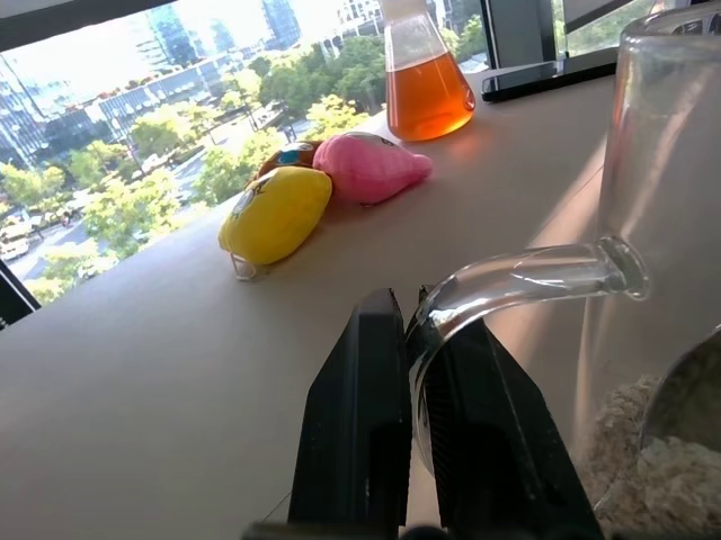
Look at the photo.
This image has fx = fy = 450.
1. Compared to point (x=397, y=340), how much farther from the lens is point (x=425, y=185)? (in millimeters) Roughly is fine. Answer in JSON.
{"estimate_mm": 325}
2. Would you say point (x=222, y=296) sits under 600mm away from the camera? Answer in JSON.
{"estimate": true}
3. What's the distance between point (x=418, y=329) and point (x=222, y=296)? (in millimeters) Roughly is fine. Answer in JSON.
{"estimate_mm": 302}
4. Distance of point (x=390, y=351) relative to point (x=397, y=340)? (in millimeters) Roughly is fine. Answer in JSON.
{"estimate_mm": 3}
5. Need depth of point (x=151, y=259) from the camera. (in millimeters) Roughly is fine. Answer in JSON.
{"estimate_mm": 485}
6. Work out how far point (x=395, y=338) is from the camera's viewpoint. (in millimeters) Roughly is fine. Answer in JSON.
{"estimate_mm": 74}
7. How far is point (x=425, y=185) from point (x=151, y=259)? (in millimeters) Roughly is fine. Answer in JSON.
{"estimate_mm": 303}
